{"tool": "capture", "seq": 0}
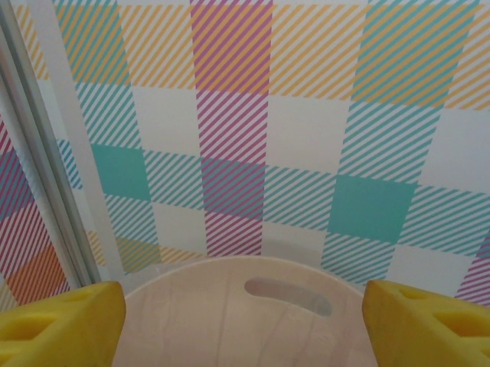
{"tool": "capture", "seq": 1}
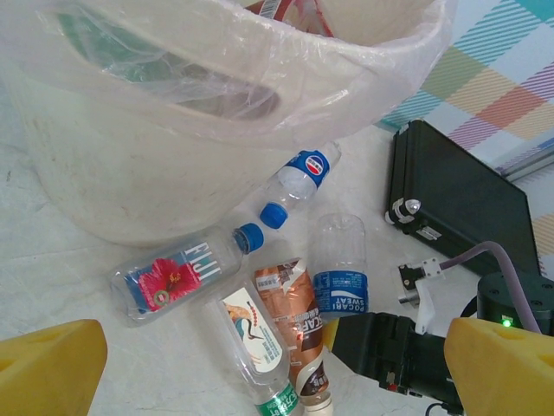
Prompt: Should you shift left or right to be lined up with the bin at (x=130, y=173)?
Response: Should be left.

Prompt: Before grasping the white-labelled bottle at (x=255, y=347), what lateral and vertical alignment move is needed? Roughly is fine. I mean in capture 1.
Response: Move the gripper 0.02 m to the left and 0.17 m down.

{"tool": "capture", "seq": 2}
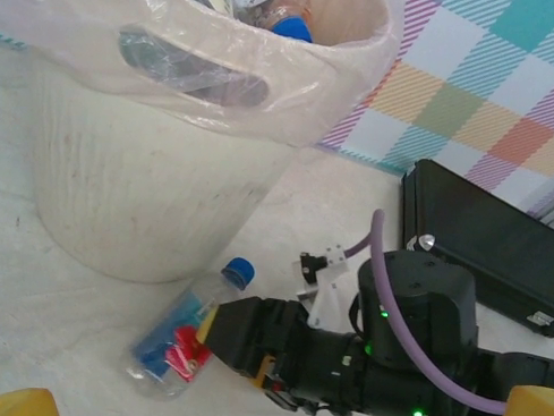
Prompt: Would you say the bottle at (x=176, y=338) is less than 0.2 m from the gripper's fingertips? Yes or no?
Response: No

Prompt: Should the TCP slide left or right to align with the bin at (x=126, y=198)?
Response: Easy: left.

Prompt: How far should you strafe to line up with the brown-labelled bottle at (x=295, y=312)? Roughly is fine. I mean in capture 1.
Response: 0.02 m to the right or so.

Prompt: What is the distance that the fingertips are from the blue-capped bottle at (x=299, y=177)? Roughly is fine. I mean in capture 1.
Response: Roughly 0.34 m.

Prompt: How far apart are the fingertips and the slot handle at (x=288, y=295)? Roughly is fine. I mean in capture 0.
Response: About 0.23 m from the slot handle at (x=288, y=295).

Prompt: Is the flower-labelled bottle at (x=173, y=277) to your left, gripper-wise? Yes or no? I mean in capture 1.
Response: Yes

